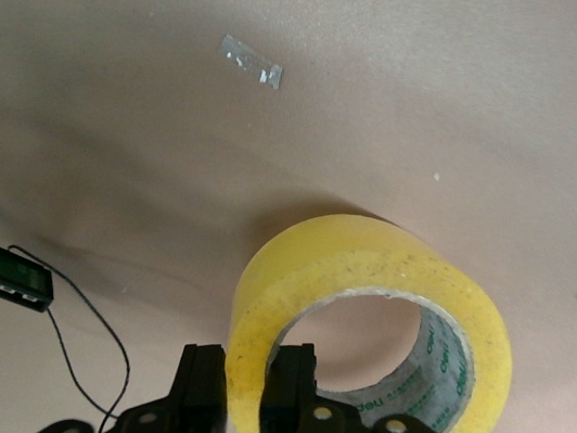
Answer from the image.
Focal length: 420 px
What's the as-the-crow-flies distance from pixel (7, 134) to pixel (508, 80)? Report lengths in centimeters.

about 22.2 centimeters

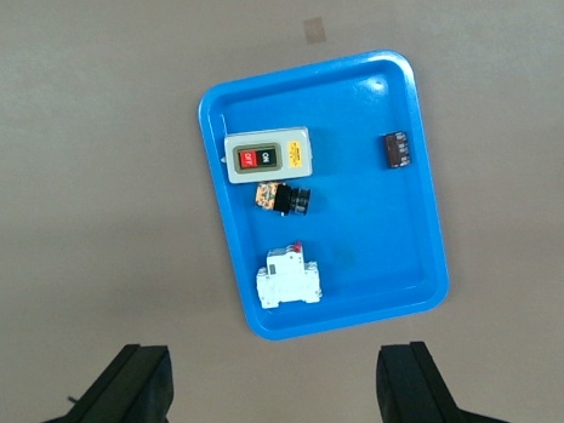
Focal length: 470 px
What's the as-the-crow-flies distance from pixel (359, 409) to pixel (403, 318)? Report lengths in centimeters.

about 14.6 centimeters

